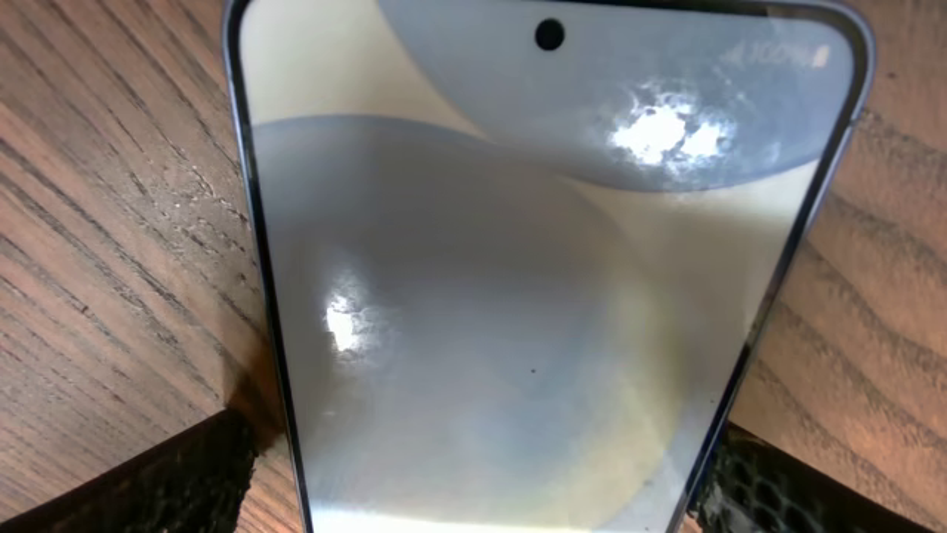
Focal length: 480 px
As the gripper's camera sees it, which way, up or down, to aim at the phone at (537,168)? In the gripper's camera frame, the direction toward the phone is up.
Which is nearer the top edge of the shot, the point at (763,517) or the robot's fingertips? The robot's fingertips are closer to the top edge than the point at (763,517).
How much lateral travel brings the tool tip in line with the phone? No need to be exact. The side-to-side move that centers the gripper on the phone is 10 mm right.
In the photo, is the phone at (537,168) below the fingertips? No.
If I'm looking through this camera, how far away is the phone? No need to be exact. The estimated depth of the phone from the camera is 68 mm.
